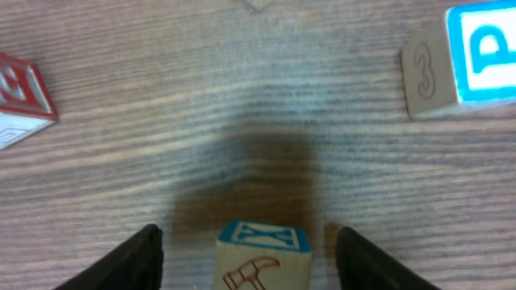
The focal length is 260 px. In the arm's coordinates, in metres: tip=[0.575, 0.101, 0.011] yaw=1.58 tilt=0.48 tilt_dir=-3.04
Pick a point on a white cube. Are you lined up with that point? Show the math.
White cube: at (459, 55)
Spot straight below the gripper: (255, 239)
Error right in the image ~ 0.063 m
Error up in the image ~ 0.060 m
Image right, in the arm's axes = (cos(yaw), sin(yaw)) = (cos(1.58), sin(1.58)) = (-0.009, 1.000)
Image up, in the arm's axes = (-sin(yaw), cos(yaw)) = (-1.000, -0.009)
Move = error right * image right + error up * image up = 0.063 * (-0.009, 1.000) + 0.060 * (-1.000, -0.009) = (-0.061, 0.062) m
Target = tip + move = (0.575, 0.101) + (-0.061, 0.062) = (0.514, 0.163) m
Length of the move = sqrt((-0.061)**2 + 0.062**2) = 0.087 m
Lined up (within 0.02 m)? 0.087 >= 0.02, so no
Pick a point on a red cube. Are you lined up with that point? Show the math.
Red cube: at (27, 111)
Spot straight below the gripper: (255, 239)
Error right in the image ~ -0.092 m
Error up in the image ~ 0.048 m
Image right, in the arm's axes = (cos(yaw), sin(yaw)) = (cos(1.58), sin(1.58)) = (-0.009, 1.000)
Image up, in the arm's axes = (-sin(yaw), cos(yaw)) = (-1.000, -0.009)
Move = error right * image right + error up * image up = -0.092 * (-0.009, 1.000) + 0.048 * (-1.000, -0.009) = (-0.047, -0.092) m
Target = tip + move = (0.575, 0.101) + (-0.047, -0.092) = (0.528, 0.009) m
Length of the move = sqrt((-0.047)**2 + (-0.092)**2) = 0.103 m
Lined up (within 0.02 m)? 0.103 >= 0.02, so no
